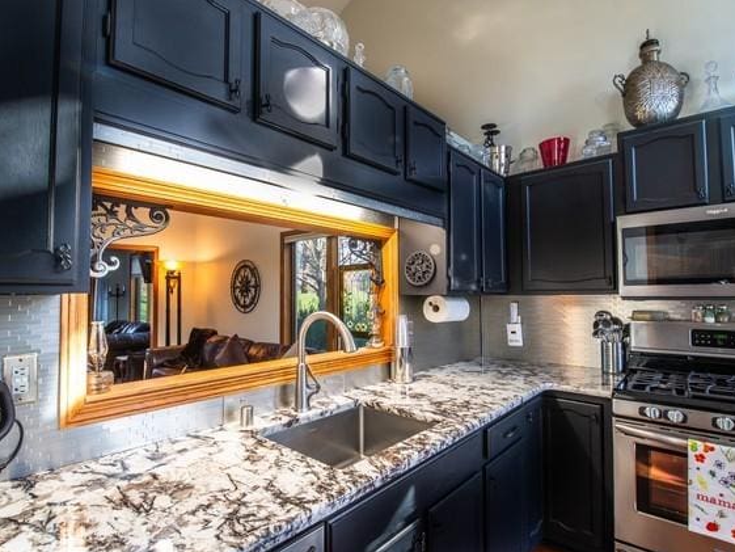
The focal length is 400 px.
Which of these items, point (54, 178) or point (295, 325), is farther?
point (295, 325)

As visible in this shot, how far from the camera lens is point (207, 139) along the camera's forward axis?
114 centimetres

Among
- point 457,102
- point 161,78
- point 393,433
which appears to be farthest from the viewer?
point 457,102

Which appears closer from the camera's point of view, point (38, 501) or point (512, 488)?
point (38, 501)

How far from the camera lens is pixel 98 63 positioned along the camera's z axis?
93 centimetres

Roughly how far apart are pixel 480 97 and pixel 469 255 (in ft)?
4.90

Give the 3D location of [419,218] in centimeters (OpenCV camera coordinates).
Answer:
(26, -29, 202)

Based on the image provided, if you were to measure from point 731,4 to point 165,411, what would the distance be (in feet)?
11.4

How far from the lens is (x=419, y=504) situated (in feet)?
4.17

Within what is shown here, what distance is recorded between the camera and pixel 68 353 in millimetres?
1073

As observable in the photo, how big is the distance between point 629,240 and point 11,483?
273 cm

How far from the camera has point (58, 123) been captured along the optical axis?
2.77 feet

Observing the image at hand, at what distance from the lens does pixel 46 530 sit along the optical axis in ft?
2.56

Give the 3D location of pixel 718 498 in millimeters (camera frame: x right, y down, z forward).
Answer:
(1402, 891, 1663)

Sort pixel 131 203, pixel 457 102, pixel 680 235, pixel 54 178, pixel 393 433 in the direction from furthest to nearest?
pixel 457 102
pixel 680 235
pixel 393 433
pixel 131 203
pixel 54 178

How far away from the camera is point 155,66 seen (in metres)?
1.02

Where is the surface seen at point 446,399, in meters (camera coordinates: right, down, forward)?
(0.35, 0.56, 1.85)

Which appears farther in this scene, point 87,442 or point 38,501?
point 87,442

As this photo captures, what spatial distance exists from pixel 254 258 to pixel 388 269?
825mm

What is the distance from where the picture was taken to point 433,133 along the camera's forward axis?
207 cm

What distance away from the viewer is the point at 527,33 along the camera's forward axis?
293 centimetres

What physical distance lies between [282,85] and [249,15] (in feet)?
0.71

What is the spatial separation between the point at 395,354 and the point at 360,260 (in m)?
0.56
